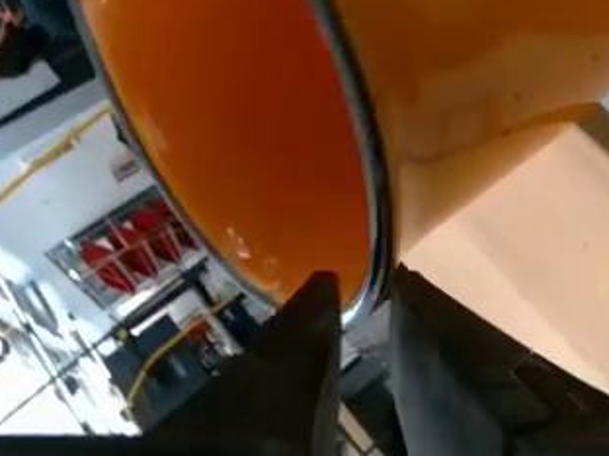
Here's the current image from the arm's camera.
distance from camera to the orange mug near <471, 10>? Measure in millimeters. 93 mm
Using depth, how far is the orange mug near <471, 10> from the spot at <36, 375>? Measure in millimeters. 3656 mm
What is the depth value of the spot at <426, 388>? Measure in millimeters. 90 mm
What's the camera depth reading for the spot at <487, 110>? Measure in millimeters. 102 mm
How much more remote from the camera is the spot at <541, 24> than the spot at <324, 404>? Measure in millimeters. 32 mm
So which is further, the spot at <36, 375> or the spot at <580, 404>? The spot at <36, 375>
Give the depth of the spot at <328, 406> relative to the camera. Measure in millimeters. 76 mm
